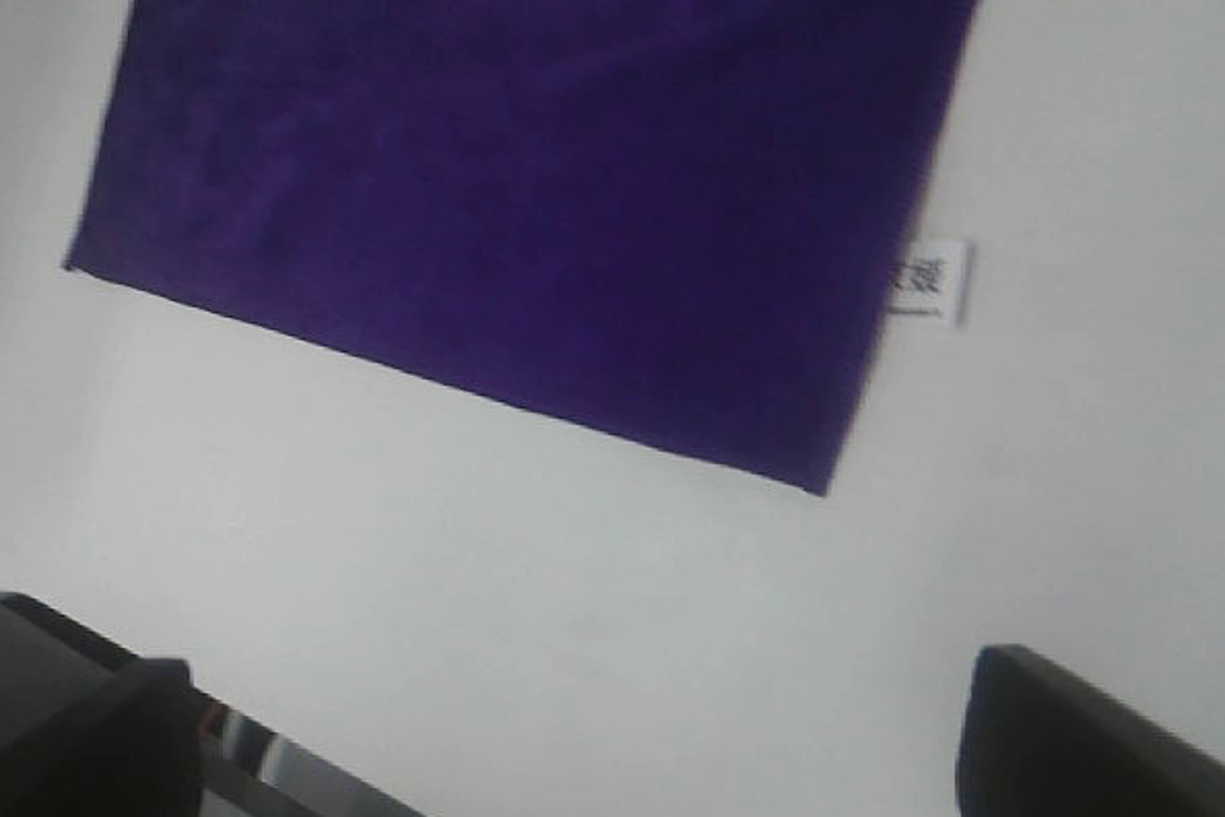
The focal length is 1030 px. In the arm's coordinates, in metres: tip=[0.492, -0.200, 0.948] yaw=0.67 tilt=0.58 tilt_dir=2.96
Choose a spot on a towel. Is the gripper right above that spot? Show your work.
Towel: pixel (535, 207)
Going straight down, the gripper lands at: (827, 608)
Error right in the image ≈ -0.092 m
Error up in the image ≈ 0.127 m
Image right, in the arm's axes = (cos(yaw), sin(yaw)) = (cos(0.67), sin(0.67)) = (0.784, 0.621)
Image up, in the arm's axes = (-sin(yaw), cos(yaw)) = (-0.621, 0.784)
Move = error right · image right + error up · image up = -0.092 · (0.784, 0.621) + 0.127 · (-0.621, 0.784) = (-0.151, 0.042) m
New position = tip + move = (0.492, -0.200) + (-0.151, 0.042) = (0.341, -0.158) m
Distance to move = √((-0.151)² + 0.042²) = 0.157 m
Lined up (within 0.02 m)? 0.157 ≥ 0.02, so no
